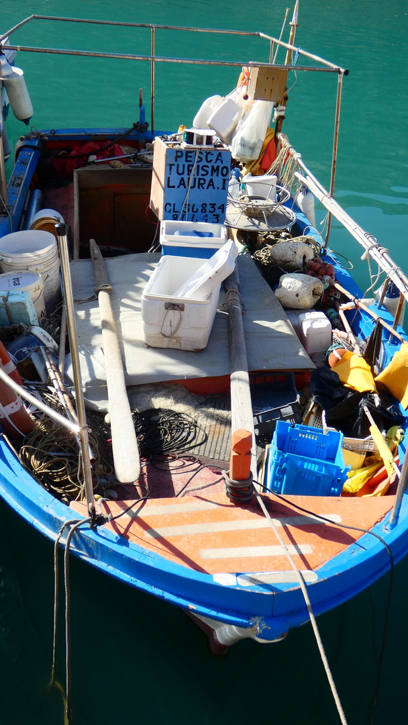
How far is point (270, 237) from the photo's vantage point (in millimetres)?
6672

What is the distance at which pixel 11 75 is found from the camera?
8703mm

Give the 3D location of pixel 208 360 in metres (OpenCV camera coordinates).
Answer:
(0.04, -0.01, 4.69)

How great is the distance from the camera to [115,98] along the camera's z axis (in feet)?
51.0

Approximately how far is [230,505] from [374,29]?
27.0m

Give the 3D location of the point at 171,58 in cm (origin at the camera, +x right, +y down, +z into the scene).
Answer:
(-30, -279, 511)

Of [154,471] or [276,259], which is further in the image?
[276,259]

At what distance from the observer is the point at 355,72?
18781 mm

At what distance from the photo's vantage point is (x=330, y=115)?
1523cm

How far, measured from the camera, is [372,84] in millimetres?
17781

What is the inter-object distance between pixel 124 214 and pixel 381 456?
5851mm

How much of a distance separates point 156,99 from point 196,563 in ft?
49.6

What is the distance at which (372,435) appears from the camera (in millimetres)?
3930

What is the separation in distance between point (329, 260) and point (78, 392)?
456 centimetres

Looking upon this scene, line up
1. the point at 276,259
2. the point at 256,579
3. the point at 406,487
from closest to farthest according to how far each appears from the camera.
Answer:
the point at 256,579
the point at 406,487
the point at 276,259

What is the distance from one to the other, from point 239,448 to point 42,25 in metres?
23.5

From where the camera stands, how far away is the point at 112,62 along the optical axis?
1828 centimetres

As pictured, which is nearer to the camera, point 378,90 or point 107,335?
point 107,335

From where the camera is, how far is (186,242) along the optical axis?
17.6 ft

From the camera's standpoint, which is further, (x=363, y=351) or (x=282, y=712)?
(x=363, y=351)

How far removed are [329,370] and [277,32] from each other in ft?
73.5

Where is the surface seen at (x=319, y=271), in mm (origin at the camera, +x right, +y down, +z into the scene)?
(1234, -975, 5977)

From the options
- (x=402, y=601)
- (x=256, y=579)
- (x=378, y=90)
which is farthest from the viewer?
(x=378, y=90)
